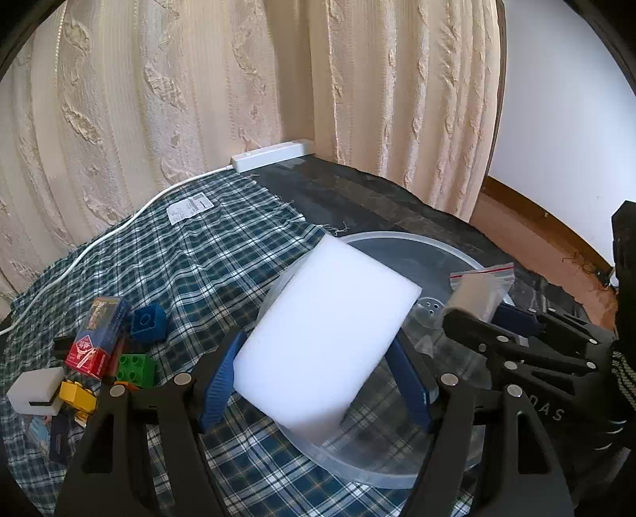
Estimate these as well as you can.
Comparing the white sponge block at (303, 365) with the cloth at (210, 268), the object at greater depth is the cloth.
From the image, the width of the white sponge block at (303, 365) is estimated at 2.0 inches.
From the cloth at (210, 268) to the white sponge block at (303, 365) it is 8.4 inches.
